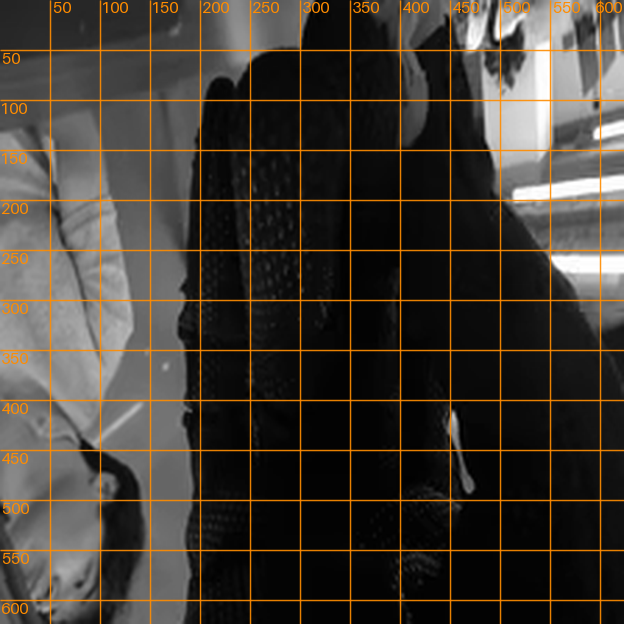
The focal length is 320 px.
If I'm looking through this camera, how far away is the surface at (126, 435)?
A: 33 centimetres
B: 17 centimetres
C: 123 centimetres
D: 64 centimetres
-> C
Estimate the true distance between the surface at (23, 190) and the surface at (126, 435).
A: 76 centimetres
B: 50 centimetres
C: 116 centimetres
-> A
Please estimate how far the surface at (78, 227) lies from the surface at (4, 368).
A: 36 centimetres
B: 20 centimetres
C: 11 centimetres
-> B
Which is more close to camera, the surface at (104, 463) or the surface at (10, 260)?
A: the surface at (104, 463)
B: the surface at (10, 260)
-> B
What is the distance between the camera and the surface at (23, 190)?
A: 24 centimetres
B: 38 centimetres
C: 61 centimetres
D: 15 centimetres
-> C
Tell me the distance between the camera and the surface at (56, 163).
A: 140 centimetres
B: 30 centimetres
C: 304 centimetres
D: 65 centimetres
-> D
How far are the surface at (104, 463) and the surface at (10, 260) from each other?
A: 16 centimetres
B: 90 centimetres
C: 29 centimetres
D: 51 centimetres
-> C
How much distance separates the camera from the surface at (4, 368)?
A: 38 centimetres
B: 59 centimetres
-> B
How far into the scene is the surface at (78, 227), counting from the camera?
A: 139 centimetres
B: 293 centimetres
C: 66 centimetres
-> C
